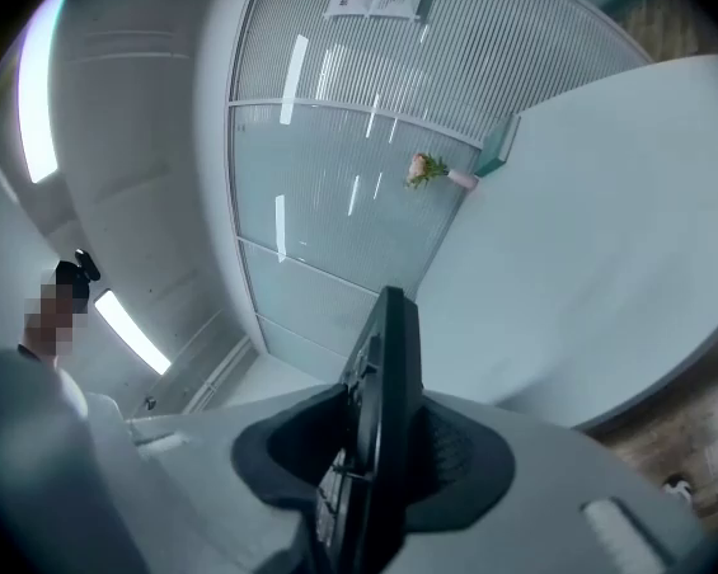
Q1. From this vantage point, how far off is the keyboard at pixel [379, 440]?
A1. Depth: 6cm.

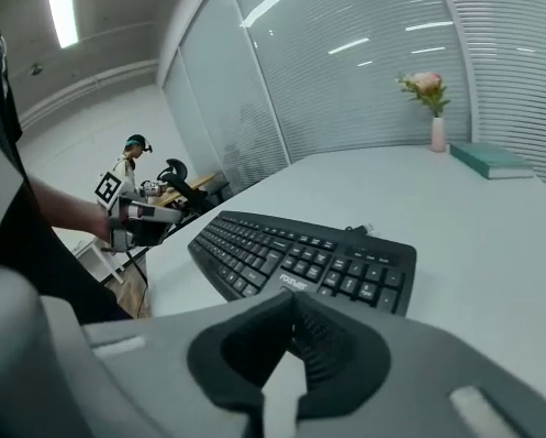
Q2. From this vantage point, how far off is the keyboard at pixel [304, 253]?
A2. Depth: 20cm.

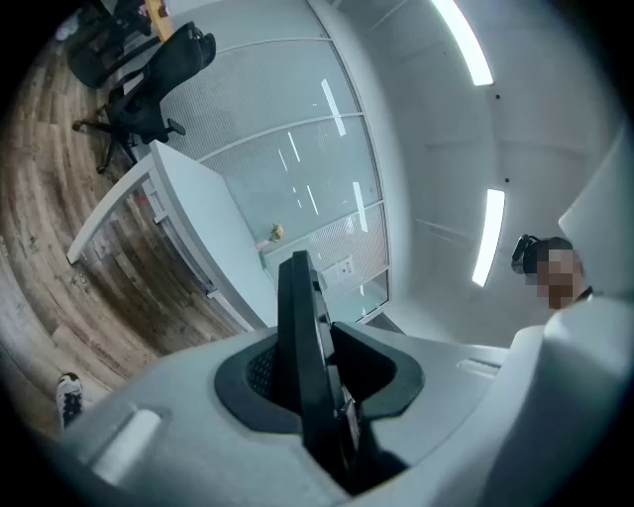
Q3. From this vantage point, how far off is pixel [271, 156]?
A3. Depth: 122cm.

